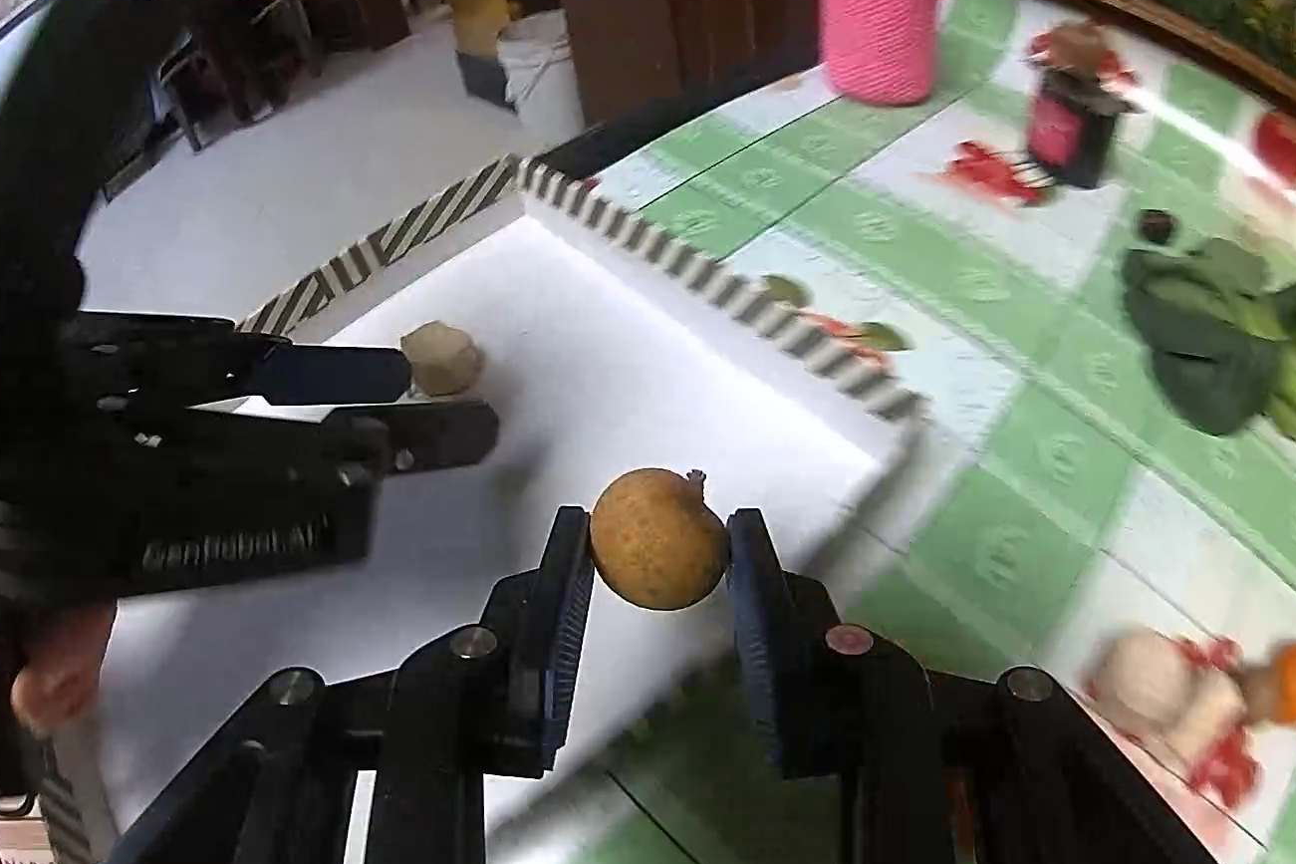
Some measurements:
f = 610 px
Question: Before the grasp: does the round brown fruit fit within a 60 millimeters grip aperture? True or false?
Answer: True

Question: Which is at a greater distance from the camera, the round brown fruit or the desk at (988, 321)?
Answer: I'd go with the desk.

